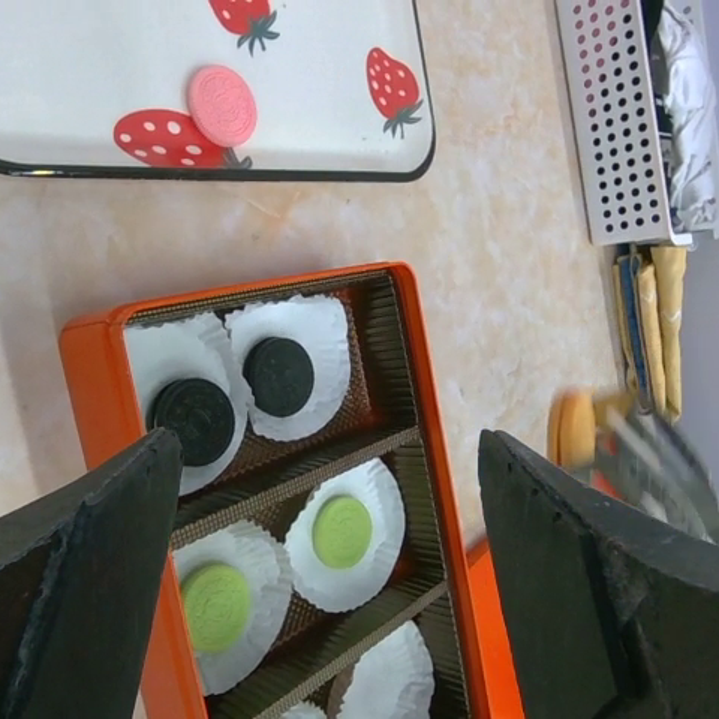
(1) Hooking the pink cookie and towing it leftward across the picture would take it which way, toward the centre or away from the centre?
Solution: away from the centre
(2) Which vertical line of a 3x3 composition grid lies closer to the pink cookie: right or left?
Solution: left
